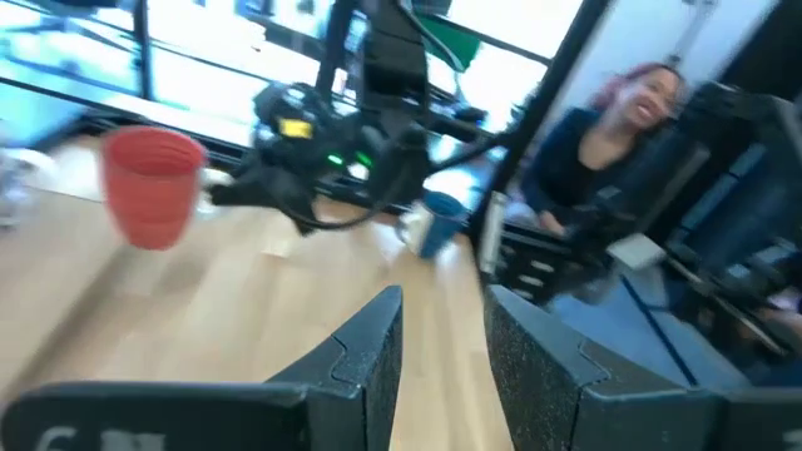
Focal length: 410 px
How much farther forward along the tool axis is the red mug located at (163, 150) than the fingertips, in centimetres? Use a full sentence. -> The along-axis distance from the fingertips to the red mug located at (163, 150) works out to 31.4 cm.
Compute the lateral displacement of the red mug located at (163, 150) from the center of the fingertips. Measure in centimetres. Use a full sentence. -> For the fingers to line up with the red mug located at (163, 150), the hand should shift 25.6 cm to the left.
